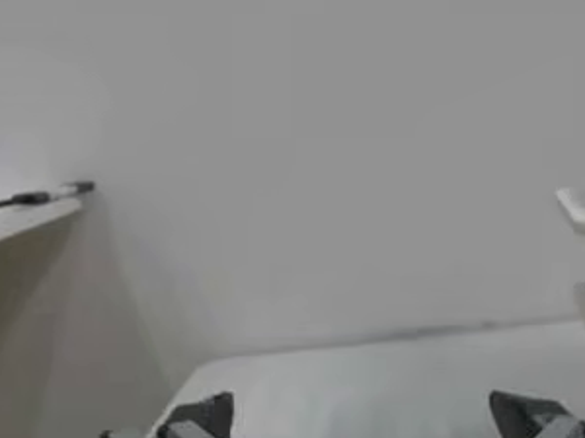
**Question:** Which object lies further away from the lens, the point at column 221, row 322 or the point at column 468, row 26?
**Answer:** point at column 221, row 322

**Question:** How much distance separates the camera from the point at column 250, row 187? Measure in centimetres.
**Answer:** 72.1

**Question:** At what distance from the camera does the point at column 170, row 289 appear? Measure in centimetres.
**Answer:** 77.5

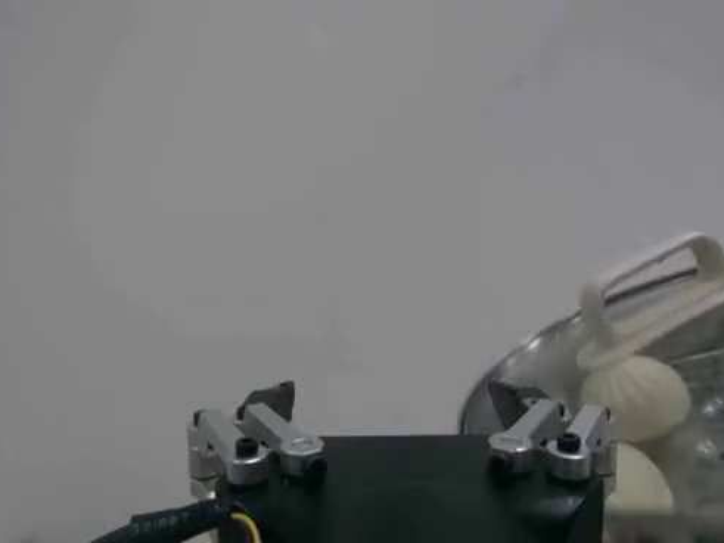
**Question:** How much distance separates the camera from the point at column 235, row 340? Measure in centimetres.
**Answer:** 58.3

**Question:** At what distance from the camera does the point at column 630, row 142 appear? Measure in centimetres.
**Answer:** 60.9

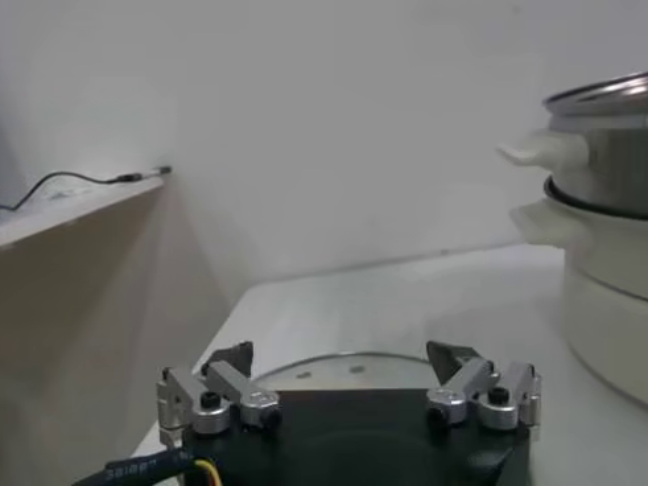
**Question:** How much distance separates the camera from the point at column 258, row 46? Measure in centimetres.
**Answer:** 64.7

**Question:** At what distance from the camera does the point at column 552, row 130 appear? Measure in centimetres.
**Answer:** 32.7

